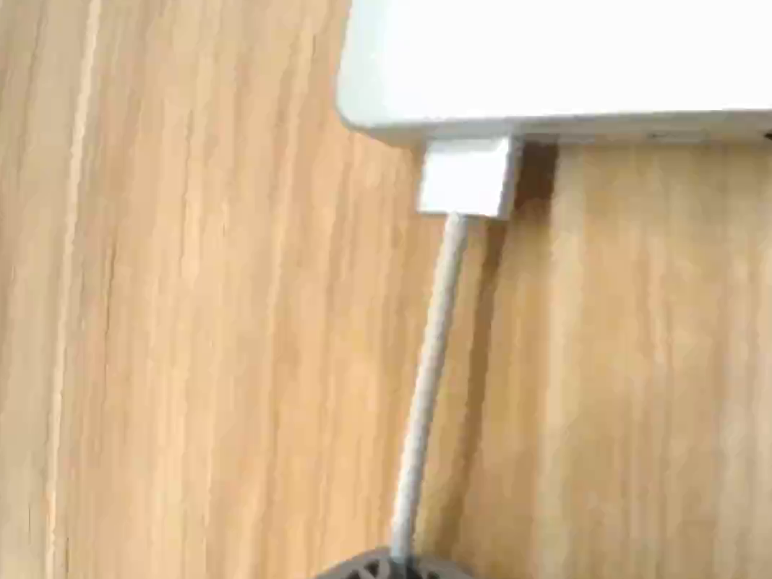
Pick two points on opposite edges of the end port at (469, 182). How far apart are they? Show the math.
Physical size ≈ 1.2 cm
Opposite edges: (469, 217), (470, 139)
Apparent size = √((470 − 469)² + (217 − 139)²) = 78 px
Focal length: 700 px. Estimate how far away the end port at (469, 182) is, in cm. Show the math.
Depth = focal length × physical size ÷ apparent size = 700 × 1.2 ÷ 78 = 10.8 cm
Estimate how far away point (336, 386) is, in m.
0.142
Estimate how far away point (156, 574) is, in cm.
18.7
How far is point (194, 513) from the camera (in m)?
0.175
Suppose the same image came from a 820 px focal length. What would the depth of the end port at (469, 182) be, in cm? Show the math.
Depth = focal length × physical size ÷ apparent size = 820 × 1.2 ÷ 78 = 12.6 cm
